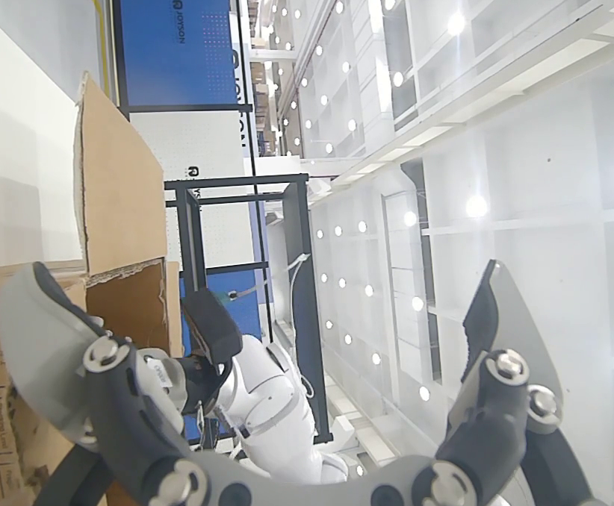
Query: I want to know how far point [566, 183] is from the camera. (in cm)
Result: 272.2 centimeters
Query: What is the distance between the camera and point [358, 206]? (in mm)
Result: 6170 millimeters
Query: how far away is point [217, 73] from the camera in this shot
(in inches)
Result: 124.0 inches
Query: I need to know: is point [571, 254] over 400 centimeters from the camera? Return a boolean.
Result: false
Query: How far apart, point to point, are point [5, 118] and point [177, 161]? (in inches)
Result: 113.3 inches
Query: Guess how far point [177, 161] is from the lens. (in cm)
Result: 309.5 centimeters
